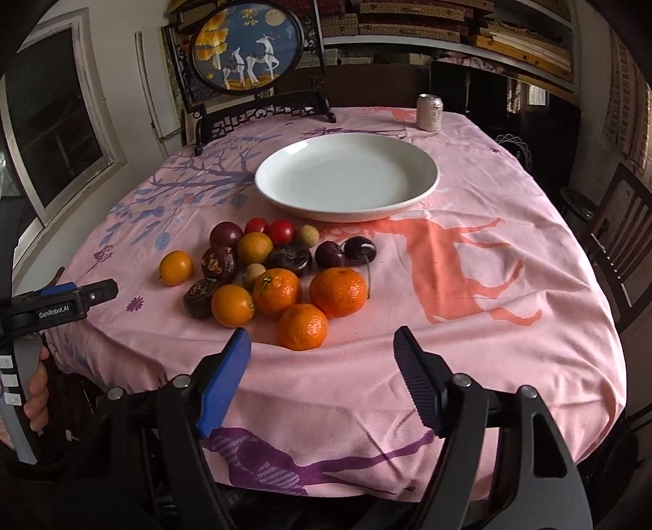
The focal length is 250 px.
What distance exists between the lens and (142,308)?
8.75 inches

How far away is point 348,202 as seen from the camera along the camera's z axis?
0.991ft

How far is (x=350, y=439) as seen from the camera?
0.127 meters

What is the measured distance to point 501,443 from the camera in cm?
5.2

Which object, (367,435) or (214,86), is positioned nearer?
(367,435)

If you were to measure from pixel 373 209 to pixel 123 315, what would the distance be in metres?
0.298

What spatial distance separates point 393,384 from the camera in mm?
150

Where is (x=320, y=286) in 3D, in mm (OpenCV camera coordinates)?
(-2, 15, 191)

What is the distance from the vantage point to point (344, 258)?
0.224 m

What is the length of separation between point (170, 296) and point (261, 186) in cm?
17.2

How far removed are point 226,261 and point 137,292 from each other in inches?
5.32

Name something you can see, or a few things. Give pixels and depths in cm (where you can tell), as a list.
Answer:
- black stand (249, 53)
- white empty plate (346, 177): 34.5 cm
- drink can (430, 112): 47.1 cm

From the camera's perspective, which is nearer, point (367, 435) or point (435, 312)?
point (367, 435)

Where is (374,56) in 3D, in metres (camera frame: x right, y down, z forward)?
(0.297, -1.205, 1.046)

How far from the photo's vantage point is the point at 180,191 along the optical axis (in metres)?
0.417

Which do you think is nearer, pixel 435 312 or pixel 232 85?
pixel 435 312

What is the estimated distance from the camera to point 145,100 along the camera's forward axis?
971 millimetres

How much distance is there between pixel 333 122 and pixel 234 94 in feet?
0.941
